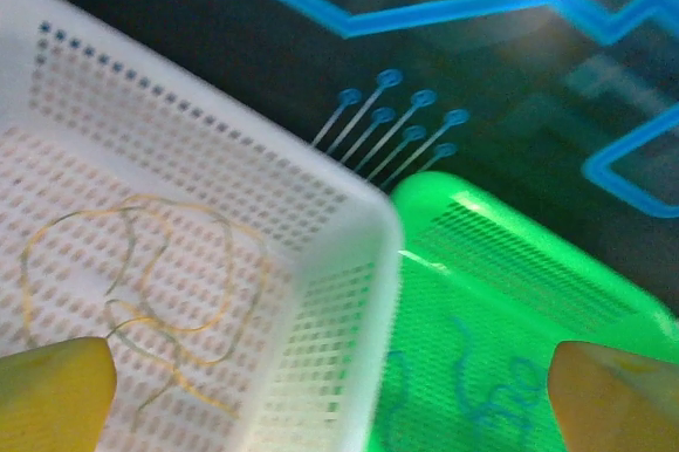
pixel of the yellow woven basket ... Not in this picture
